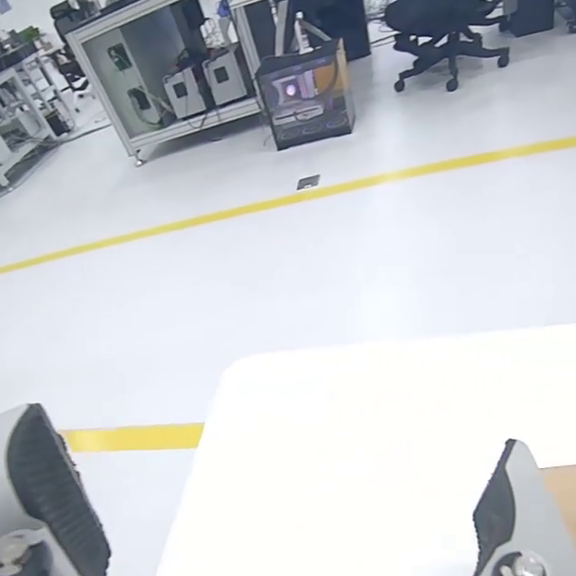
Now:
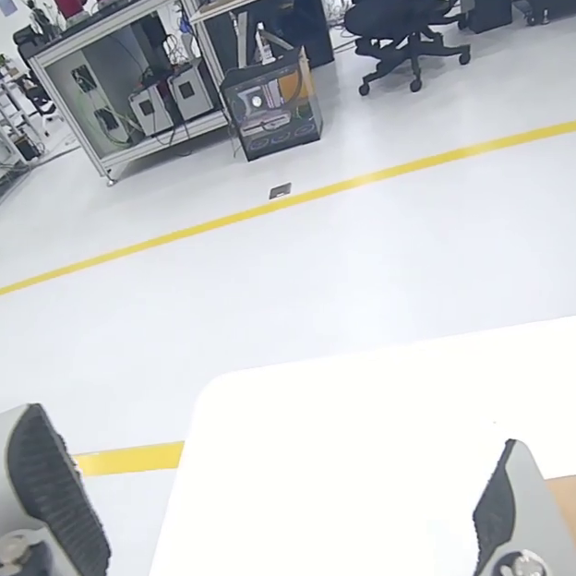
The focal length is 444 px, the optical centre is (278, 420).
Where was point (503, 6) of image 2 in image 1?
[546, 11]
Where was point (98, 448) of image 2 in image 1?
[117, 424]
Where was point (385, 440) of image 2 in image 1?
[405, 428]
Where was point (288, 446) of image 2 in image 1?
[309, 428]
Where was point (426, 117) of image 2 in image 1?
[460, 117]
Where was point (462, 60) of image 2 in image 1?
[500, 62]
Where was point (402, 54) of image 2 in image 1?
[440, 53]
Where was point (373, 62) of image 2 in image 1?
[410, 58]
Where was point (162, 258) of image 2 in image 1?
[185, 241]
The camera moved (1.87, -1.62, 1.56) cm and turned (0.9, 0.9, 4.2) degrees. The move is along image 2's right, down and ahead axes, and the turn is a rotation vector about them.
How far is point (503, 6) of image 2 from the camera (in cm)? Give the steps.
Match in image 1: (546, 11)
Lens distortion: too large to triangulate
Depth by eye ≈ 253.1 cm
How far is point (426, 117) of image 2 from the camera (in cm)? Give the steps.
Match in image 1: (460, 117)
Lens distortion: too large to triangulate
Depth by eye ≈ 221.6 cm
